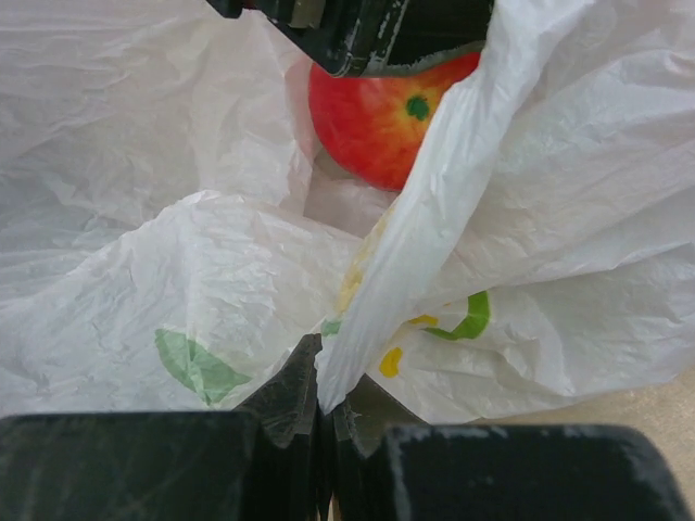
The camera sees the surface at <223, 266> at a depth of 17 cm.
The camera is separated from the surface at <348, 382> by 10 cm.
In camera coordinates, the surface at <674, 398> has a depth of 18 cm.
